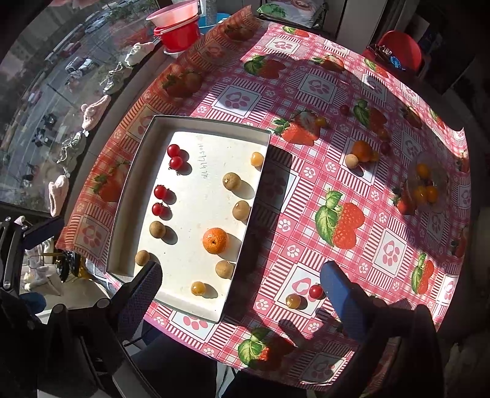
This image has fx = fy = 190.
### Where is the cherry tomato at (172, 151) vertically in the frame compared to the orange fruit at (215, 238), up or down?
Up

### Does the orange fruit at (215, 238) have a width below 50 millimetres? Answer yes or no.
Yes

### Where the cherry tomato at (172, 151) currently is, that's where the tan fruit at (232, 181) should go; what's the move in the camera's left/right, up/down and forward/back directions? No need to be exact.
Left 99 millimetres; up 56 millimetres; forward 23 millimetres

